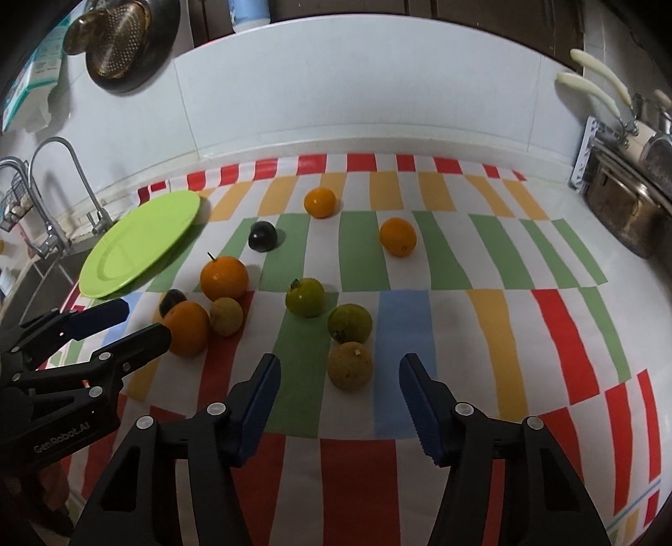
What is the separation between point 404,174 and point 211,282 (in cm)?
28.9

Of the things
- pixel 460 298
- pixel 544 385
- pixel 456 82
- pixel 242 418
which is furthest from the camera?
pixel 456 82

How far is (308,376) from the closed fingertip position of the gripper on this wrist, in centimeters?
3.8

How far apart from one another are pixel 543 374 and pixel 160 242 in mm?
413

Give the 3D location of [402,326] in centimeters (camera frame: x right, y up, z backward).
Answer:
(4.3, -2.6, -17.5)

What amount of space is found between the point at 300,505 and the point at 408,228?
213 millimetres

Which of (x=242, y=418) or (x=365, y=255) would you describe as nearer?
(x=242, y=418)

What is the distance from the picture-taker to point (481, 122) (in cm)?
30.6

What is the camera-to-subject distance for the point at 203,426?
62 mm

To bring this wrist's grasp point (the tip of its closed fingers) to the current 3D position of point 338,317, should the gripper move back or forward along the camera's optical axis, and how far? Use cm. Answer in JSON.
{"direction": "forward", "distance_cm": 2.9}

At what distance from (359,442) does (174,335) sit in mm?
137

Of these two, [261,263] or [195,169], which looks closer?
[261,263]

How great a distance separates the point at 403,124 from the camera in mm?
330

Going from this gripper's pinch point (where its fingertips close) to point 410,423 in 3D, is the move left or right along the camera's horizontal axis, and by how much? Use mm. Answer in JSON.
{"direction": "right", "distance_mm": 39}

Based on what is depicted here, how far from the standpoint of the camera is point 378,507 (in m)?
0.10

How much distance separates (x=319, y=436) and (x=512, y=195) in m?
0.38

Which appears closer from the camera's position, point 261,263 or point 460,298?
point 460,298

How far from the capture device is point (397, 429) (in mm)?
130

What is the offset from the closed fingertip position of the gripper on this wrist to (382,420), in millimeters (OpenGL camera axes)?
(23, -39, -5)

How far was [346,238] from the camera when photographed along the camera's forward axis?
0.24m

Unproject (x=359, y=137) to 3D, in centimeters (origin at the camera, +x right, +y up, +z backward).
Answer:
(2.9, 22.6, -33.8)

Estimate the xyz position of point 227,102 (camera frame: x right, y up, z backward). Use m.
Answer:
(-0.174, 0.288, -0.295)

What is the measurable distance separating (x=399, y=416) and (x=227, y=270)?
0.15 metres

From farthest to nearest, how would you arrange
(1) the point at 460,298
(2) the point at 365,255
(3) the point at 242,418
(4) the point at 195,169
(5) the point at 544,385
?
(4) the point at 195,169 > (2) the point at 365,255 > (1) the point at 460,298 > (5) the point at 544,385 > (3) the point at 242,418

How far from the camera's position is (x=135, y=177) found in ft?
1.20

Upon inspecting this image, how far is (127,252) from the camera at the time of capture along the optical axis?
0.867 feet

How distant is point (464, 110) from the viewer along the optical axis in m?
0.30
